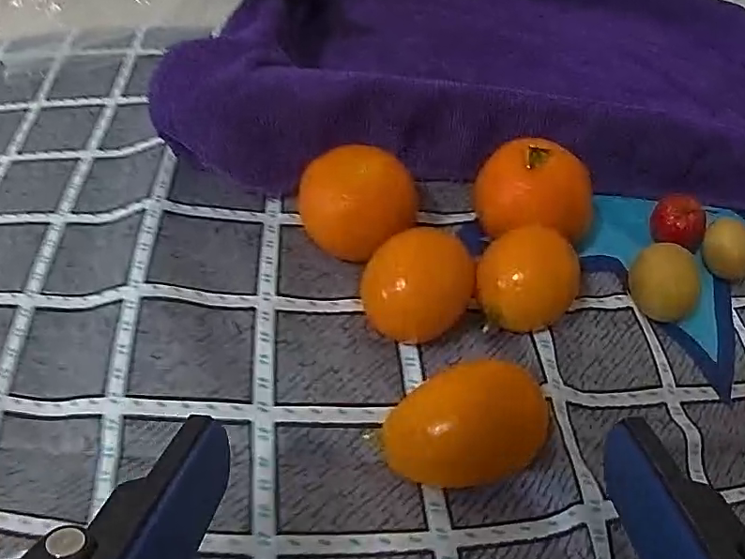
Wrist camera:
- Which direction would be a mistaken instruction for sliding from the oval orange seen at x=466, y=434 over to the small red fruit seen at x=677, y=218 in this image, left or right?
1) right
2) left
- 2
- If a laser pointer's dot moved from the oval orange seen at x=466, y=434 to the small red fruit seen at x=677, y=218 on a screen displaying this picture, would it travel left or right?
1) right
2) left
- 1
